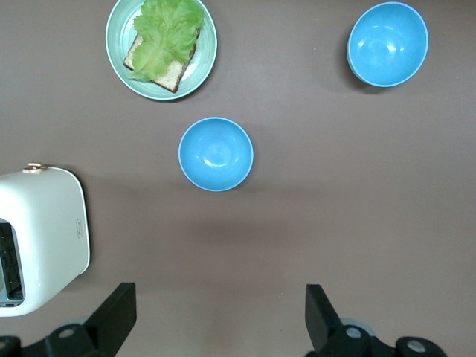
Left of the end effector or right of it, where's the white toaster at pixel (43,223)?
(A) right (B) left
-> B
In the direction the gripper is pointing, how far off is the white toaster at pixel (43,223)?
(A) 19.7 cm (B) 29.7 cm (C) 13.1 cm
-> B
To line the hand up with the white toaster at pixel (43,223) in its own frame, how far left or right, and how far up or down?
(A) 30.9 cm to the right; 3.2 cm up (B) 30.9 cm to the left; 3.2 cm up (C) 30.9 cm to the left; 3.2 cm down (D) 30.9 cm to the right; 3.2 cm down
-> C
